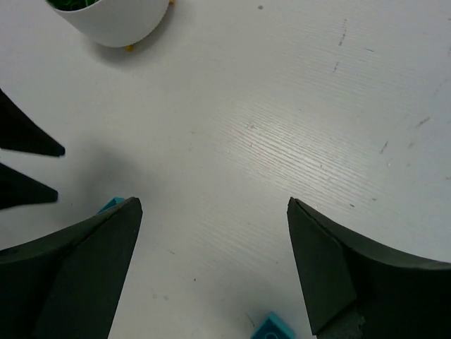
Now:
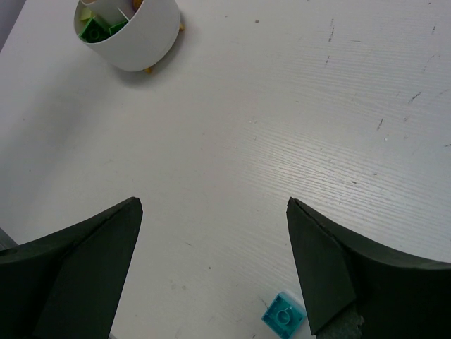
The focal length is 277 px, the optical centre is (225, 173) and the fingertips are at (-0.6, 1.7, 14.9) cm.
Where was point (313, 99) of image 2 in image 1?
[318, 109]
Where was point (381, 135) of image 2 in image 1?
[384, 159]
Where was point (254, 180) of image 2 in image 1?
[247, 191]
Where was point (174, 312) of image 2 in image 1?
[155, 322]
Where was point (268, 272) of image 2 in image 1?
[257, 289]
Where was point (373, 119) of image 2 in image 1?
[378, 141]
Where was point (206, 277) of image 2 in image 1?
[190, 288]
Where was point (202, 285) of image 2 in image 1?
[186, 297]
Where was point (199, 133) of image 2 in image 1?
[187, 130]
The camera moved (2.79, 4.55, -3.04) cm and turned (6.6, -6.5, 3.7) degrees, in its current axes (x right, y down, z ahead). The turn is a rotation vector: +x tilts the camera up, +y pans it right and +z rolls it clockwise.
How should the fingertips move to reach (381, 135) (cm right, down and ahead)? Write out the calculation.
In image 1: (384, 159)
Lens distortion: small
With the camera's turn undone = (384, 159) rotated by (-6.6, 6.5, -3.7) degrees = (428, 179)
Parallax in x = 428 - 381 = 47 px
Pixels from centre = 428 - 225 = 203 px
Depth = (focal length * move right - pixels from centre * move ahead) / parallax = (277 * 2.79 - 203 * (-3.04)) / 47 = (772.83 - (-617.12)) / 47 = 1389.95 / 47 = 29.6 cm
Right of the camera = (x - centre x) * depth / focal length = (381 - 225) * 29.6 / 277 = 16.7 cm
Down from the camera = (y - centre y) * depth / focal length = (135 - 173) * 29.6 / 277 = -4.1 cm
From the fingertips = (right, down, depth) - fingertips = (16.7, -4.1, 29.6) - (-0.6, 1.7, 14.9) = (17.3, -5.8, 14.7) cm
Would the fingertips close on that exact spot? no
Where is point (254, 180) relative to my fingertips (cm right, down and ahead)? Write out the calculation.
In image 1: (247, 191)
Lens distortion: small
With the camera's turn undone = (247, 191) rotated by (-6.6, 6.5, -3.7) degrees = (282, 221)
Parallax in y = 221 - 180 = 41 px
Pixels from centre = 221 - 173 = 48 px
Depth = (focal length * move down - pixels from centre * move ahead) / parallax = (277 * 4.55 - 48 * (-3.04)) / 41 = (1260.35 - (-145.92)) / 41 = 1406.27 / 41 = 34.3 cm
Right of the camera = (x - centre x) * depth / focal length = (254 - 225) * 34.3 / 277 = 3.6 cm
Down from the camera = (y - centre y) * depth / focal length = (180 - 173) * 34.3 / 277 = 0.9 cm
From the fingertips = (right, down, depth) - fingertips = (3.6, 0.9, 34.3) - (-0.6, 1.7, 14.9) = (4.2, -0.8, 19.4) cm
Would the fingertips close on that exact spot? no
